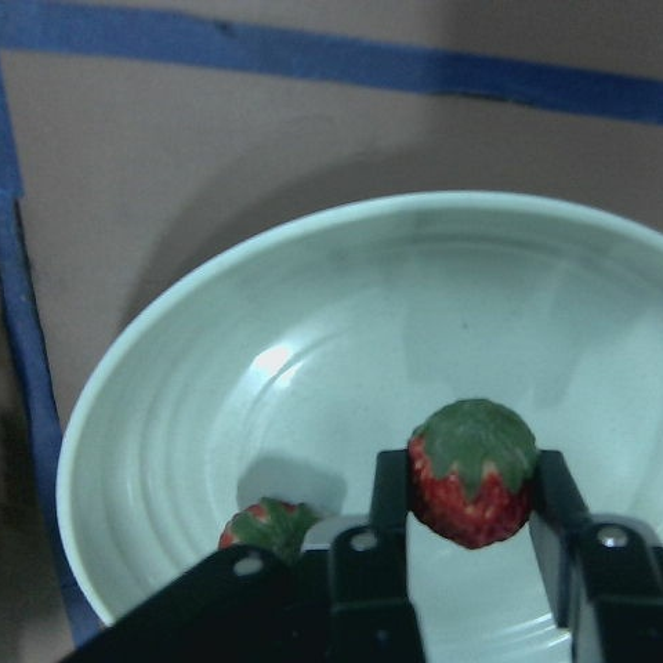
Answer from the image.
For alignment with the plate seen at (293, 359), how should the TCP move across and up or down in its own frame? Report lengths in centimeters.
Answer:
Left 4.4cm, up 3.0cm.
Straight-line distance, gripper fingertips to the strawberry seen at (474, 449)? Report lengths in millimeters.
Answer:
23mm.
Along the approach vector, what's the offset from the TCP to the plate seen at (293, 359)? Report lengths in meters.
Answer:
0.007m.
